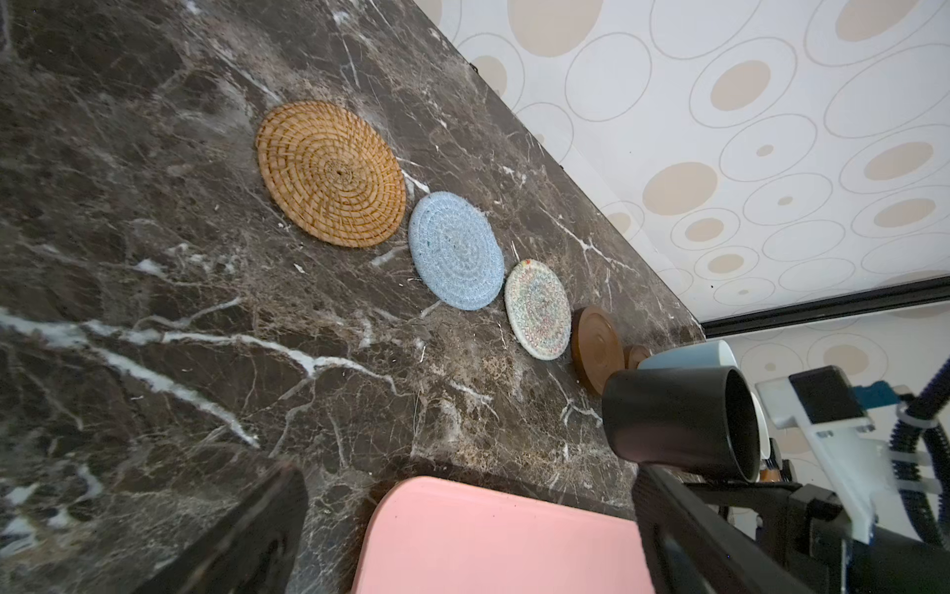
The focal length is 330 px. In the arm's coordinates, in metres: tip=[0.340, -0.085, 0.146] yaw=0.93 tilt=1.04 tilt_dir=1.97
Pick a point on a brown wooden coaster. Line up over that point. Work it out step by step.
Brown wooden coaster: at (596, 349)
Where the gripper would land: (309, 466)
Gap right in the picture ≈ 0.319 m
Gap up in the picture ≈ 0.109 m
Picture right, in the arm's axes = (cos(yaw), sin(yaw)) = (cos(0.93), sin(0.93)) = (0.598, 0.802)
Picture up, in the arm's axes = (-sin(yaw), cos(yaw)) = (-0.802, 0.598)
Move = gap right × picture right + gap up × picture up = 0.319 × (0.598, 0.802) + 0.109 × (-0.802, 0.598) = (0.103, 0.321) m
Target = tip + move = (0.340, -0.085) + (0.103, 0.321) = (0.443, 0.236) m
Length of the move = √(0.103² + 0.321²) = 0.337 m
Lined up already (within 0.02 m)? 0.337 ≥ 0.02, so no
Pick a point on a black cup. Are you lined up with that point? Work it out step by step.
Black cup: at (678, 419)
Where the gripper would land: (309, 466)
Gap right in the picture ≈ 0.235 m
Gap up in the picture ≈ 0.026 m
Picture right, in the arm's axes = (cos(yaw), sin(yaw)) = (cos(0.93), sin(0.93)) = (0.598, 0.802)
Picture up, in the arm's axes = (-sin(yaw), cos(yaw)) = (-0.802, 0.598)
Move = gap right × picture right + gap up × picture up = 0.235 × (0.598, 0.802) + 0.026 × (-0.802, 0.598) = (0.120, 0.204) m
Target = tip + move = (0.340, -0.085) + (0.120, 0.204) = (0.460, 0.119) m
Length of the move = √(0.120² + 0.204²) = 0.237 m
Lined up (within 0.02 m)? 0.237 ≥ 0.02, so no
